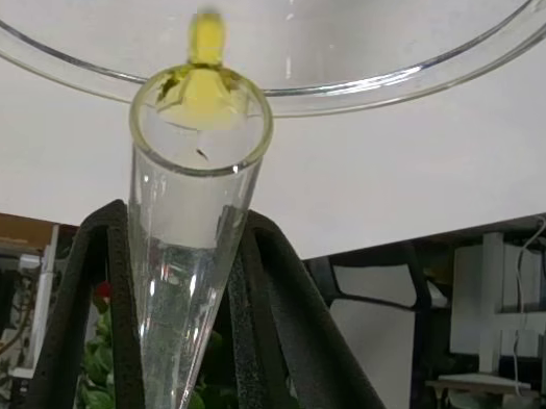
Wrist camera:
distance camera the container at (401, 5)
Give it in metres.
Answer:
0.131 m
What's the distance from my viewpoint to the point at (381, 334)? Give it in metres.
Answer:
2.721 m
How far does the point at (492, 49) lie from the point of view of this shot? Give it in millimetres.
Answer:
109 mm
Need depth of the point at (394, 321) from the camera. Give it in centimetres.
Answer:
274.4 cm
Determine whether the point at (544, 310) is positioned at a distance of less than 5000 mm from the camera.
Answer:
Yes
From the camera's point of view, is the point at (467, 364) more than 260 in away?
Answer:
No
